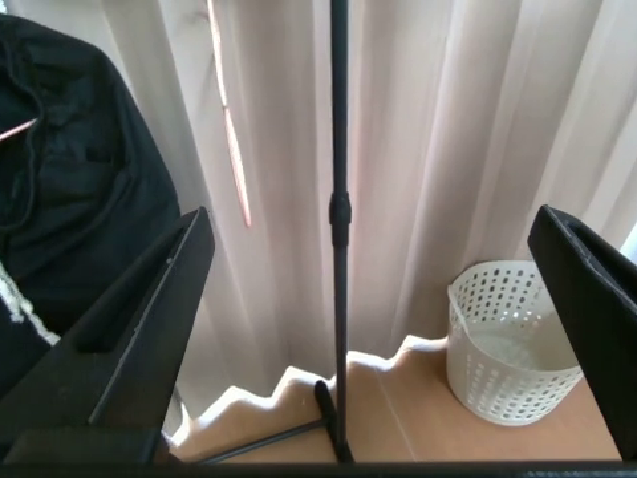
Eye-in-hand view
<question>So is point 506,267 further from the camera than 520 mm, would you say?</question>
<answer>yes</answer>
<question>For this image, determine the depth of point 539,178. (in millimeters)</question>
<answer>About 1006 mm from the camera.</answer>
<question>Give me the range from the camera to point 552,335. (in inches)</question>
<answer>About 49.2 in from the camera.</answer>
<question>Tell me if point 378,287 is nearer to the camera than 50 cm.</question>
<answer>no</answer>
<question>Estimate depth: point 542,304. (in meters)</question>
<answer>Depth: 1.259 m.</answer>
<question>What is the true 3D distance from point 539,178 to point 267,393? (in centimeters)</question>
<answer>Roughly 90.6 cm.</answer>
